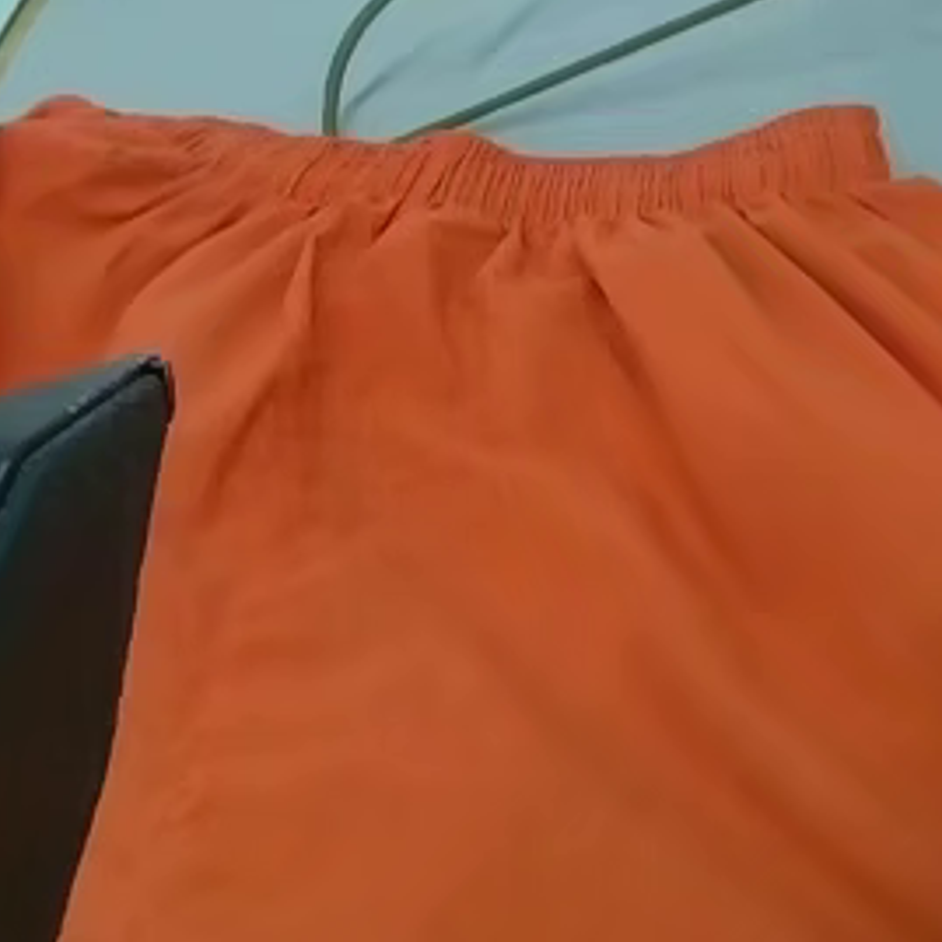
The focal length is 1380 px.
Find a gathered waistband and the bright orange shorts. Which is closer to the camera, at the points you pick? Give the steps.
Gathered waistband: at (803, 155), depth ≈ 34.2 cm
Bright orange shorts: at (642, 698), depth ≈ 24.2 cm
Compare the depths: 24.2 < 34.2
Closer to the camera: bright orange shorts
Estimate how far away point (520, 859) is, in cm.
22.4
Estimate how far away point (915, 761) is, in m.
0.222
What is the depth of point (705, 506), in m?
0.272
